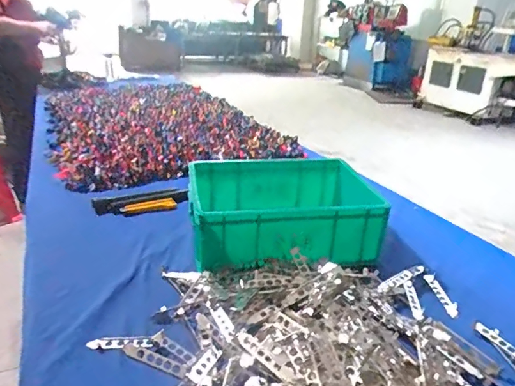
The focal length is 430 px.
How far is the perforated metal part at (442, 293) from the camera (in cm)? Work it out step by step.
Endpoints: (428, 274), (457, 316)
Physical size ≈ 10.4 cm
Size in pixels = √((457 − 428)² + (316 − 274)²) = 51 px
Distance = focal length × physical size / size in pixels = 430 × 10.4 / 51 = 87.7 cm
